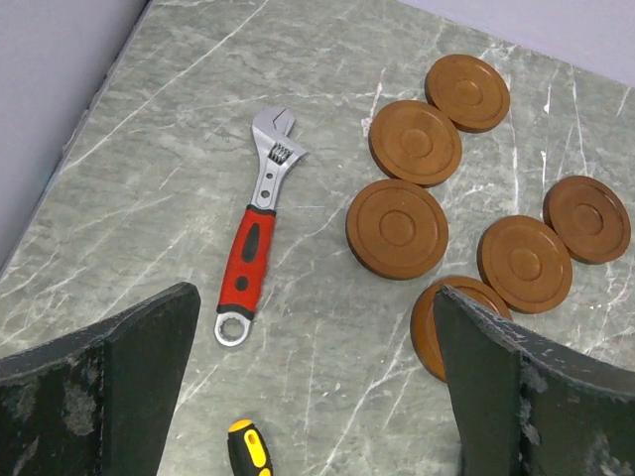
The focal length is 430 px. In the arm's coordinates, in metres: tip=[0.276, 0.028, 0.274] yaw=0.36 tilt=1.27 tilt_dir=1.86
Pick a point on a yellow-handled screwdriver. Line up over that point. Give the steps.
Yellow-handled screwdriver: pixel (246, 443)
Where the gripper would land: (265, 363)
Gap right in the picture ≈ -0.013 m
Gap up in the picture ≈ -0.065 m
Picture right, in the arm's axes = (cos(yaw), sin(yaw)) = (cos(0.36), sin(0.36)) = (0.936, 0.352)
Picture up, in the arm's axes = (-sin(yaw), cos(yaw)) = (-0.352, 0.936)
Move = gap right × picture right + gap up × picture up = -0.013 × (0.936, 0.352) + (-0.065) × (-0.352, 0.936) = (0.011, -0.065) m
New position = tip + move = (0.276, 0.028) + (0.011, -0.065) = (0.287, -0.037) m
Distance to move = √(0.011² + (-0.065)²) = 0.066 m
Lined up before moving (within 0.02 m)? 0.066 ≥ 0.02, so no
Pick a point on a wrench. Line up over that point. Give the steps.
Wrench: pixel (281, 153)
Where the gripper would land: (265, 363)
Gap right in the picture ≈ 0.002 m
Gap up in the picture ≈ 0.210 m
Picture right, in the arm's axes = (cos(yaw), sin(yaw)) = (cos(0.36), sin(0.36)) = (0.936, 0.352)
Picture up, in the arm's axes = (-sin(yaw), cos(yaw)) = (-0.352, 0.936)
Move = gap right × picture right + gap up × picture up = 0.002 × (0.936, 0.352) + 0.210 × (-0.352, 0.936) = (-0.072, 0.197) m
New position = tip + move = (0.276, 0.028) + (-0.072, 0.197) = (0.204, 0.225) m
Distance to move = √((-0.072)² + 0.197²) = 0.210 m
Lined up before moving (within 0.02 m)? 0.210 ≥ 0.02, so no
